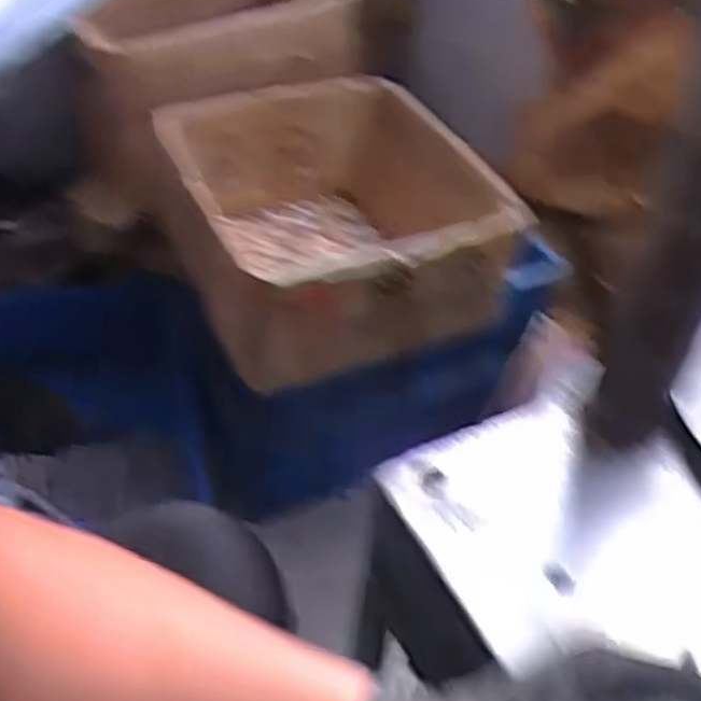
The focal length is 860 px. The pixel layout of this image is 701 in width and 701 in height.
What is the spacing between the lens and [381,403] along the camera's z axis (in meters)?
1.054

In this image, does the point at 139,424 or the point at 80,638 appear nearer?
the point at 80,638

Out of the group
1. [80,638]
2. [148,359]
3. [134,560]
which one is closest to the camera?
[80,638]

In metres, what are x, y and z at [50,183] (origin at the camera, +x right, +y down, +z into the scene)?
(-0.375, -0.209, 1.084)

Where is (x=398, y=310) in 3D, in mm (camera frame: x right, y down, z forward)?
(45, -37, 796)

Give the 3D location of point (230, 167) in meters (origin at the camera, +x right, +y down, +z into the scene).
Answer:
(-0.131, -0.201, 0.944)

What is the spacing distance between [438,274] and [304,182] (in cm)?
26.0

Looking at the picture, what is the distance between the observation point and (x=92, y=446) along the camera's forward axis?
109.8 cm

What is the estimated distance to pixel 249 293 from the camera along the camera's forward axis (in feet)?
2.464

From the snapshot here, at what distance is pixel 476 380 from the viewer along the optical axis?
39.53 inches

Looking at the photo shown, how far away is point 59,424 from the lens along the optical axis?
1.104 metres

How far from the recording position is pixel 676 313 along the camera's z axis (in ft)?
1.732

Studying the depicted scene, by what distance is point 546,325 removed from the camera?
3.575 feet

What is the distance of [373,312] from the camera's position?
0.780 m

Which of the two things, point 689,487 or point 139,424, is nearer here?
point 689,487

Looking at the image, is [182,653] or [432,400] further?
[432,400]

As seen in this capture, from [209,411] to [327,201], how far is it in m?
0.306

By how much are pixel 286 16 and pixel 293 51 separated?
0.129 feet

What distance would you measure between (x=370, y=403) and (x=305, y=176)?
0.285 metres

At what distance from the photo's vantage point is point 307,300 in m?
0.739

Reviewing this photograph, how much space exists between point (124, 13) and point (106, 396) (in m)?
0.467

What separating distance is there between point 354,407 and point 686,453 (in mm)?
538

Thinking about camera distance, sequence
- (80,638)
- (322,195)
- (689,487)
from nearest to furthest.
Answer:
1. (80,638)
2. (689,487)
3. (322,195)
